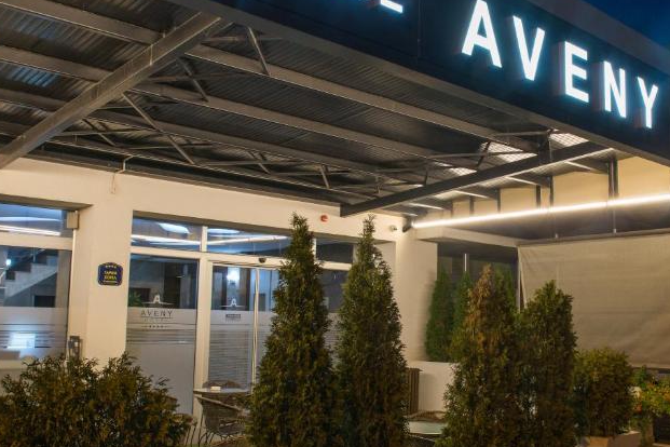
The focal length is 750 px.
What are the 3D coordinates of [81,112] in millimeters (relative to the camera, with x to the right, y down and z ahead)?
(-2218, -974, 6897)

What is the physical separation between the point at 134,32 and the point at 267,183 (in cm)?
586

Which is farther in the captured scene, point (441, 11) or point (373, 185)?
point (373, 185)

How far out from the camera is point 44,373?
3.65m

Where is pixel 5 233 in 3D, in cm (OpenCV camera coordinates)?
(-400, 13, 966)

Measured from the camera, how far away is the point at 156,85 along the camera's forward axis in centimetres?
692

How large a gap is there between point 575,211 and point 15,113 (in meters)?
7.41

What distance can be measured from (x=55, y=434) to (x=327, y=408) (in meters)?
1.29

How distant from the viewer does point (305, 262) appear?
13.1 feet

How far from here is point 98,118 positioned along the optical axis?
26.7ft

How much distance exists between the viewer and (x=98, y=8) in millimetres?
5492

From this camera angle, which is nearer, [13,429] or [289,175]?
[13,429]

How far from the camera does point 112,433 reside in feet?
11.7

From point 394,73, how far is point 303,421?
2.88 meters

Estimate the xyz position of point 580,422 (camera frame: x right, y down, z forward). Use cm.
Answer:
(195, 159, 575)

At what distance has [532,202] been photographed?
37.4ft

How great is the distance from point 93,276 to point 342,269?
4780mm

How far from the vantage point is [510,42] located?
21.0 ft

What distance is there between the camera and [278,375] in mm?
3885

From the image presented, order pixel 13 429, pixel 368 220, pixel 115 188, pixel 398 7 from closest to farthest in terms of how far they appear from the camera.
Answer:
pixel 13 429
pixel 368 220
pixel 398 7
pixel 115 188

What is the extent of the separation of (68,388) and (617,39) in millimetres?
9181

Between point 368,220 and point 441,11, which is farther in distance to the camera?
point 441,11

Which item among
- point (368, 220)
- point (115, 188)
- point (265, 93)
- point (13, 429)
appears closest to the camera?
point (13, 429)
